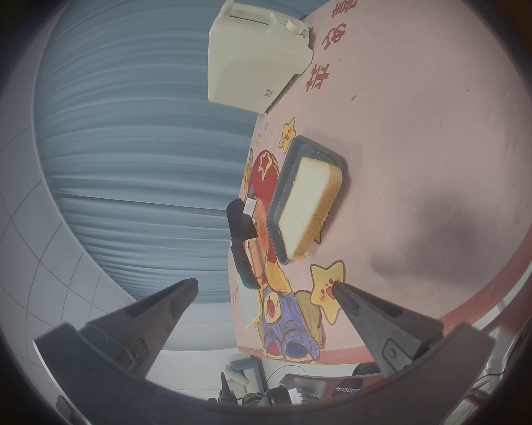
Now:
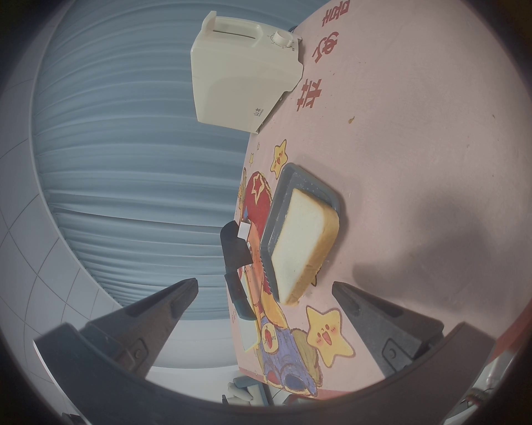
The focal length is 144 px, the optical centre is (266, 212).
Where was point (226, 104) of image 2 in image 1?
[238, 84]
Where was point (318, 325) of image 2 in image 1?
[322, 281]
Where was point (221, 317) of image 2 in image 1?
[222, 300]
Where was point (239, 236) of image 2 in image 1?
[245, 212]
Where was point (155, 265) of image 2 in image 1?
[157, 248]
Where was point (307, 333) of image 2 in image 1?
[310, 292]
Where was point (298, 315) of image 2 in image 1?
[302, 276]
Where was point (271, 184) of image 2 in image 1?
[278, 159]
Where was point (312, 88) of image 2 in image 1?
[321, 71]
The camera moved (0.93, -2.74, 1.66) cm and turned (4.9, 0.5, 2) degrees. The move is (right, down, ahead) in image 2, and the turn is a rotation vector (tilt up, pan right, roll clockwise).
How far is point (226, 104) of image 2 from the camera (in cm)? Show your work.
In image 1: (238, 84)
Lens distortion: too large to triangulate
Depth by eye ~ 22.1 cm
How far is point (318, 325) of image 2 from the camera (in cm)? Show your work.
In image 1: (322, 281)
Lens distortion: too large to triangulate
Depth by eye ~ 11.0 cm
